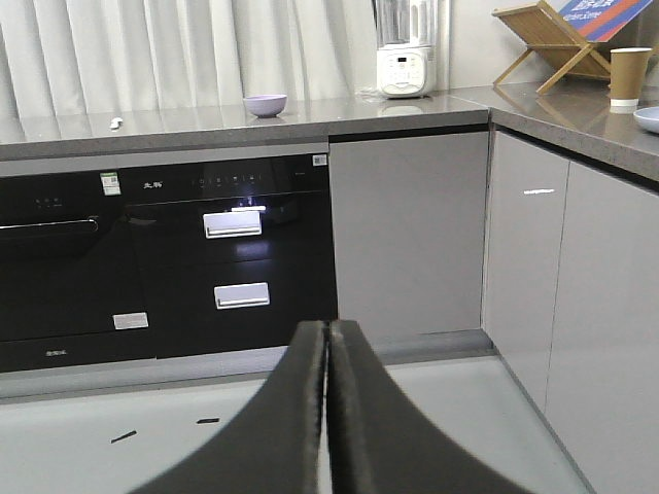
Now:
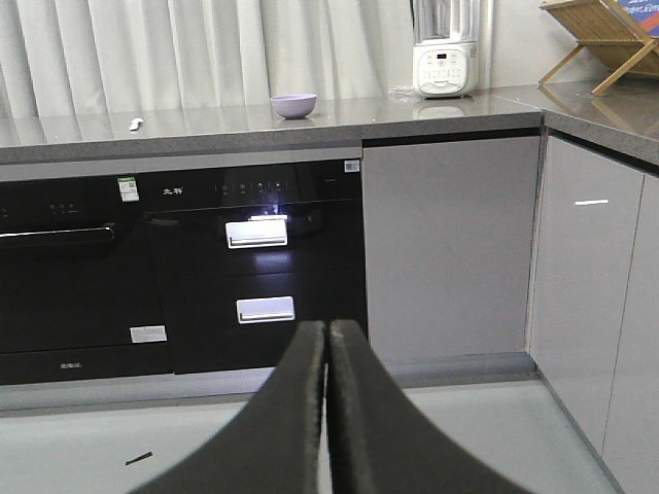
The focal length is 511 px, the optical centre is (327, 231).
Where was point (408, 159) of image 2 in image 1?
[371, 153]
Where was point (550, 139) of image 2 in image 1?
[497, 134]
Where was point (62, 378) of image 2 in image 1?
[46, 365]
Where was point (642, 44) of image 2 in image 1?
[579, 48]
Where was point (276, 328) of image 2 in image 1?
[252, 313]
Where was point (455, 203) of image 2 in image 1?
[415, 193]
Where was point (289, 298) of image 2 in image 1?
[264, 284]
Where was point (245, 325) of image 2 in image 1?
[223, 311]
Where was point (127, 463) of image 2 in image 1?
[112, 441]
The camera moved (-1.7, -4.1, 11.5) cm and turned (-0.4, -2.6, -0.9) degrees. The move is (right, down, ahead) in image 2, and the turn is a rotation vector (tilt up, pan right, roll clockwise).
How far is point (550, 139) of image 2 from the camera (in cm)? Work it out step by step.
Match in image 1: (497, 134)
Lens distortion: small
With the camera's turn undone = (497, 134) rotated by (0.4, 2.6, 0.9) degrees = (525, 132)
Disparity in x = 525 - 550 = -25 px
Pixels from centre = 525 - 327 = 198 px
Depth = (focal length * move right - pixels from centre * move ahead) / disparity = (511 * (-1.7) - 198 * 11.5) / (-25) = (-868.7 - 2277) / (-25) = -3145.7 / (-25) = 125.8 cm
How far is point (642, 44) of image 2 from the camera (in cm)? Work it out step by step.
Match in image 1: (579, 48)
Lens distortion: small
With the camera's turn undone = (579, 48) rotated by (0.4, 2.6, 0.9) degrees = (612, 44)
Disparity in x = 612 - 642 = -30 px
Pixels from centre = 612 - 327 = 285 px
Depth = (focal length * move right - pixels from centre * move ahead) / disparity = (511 * (-1.7) - 285 * 11.5) / (-30) = (-868.7 - 3277.5) / (-30) = -4146.2 / (-30) = 138.2 cm
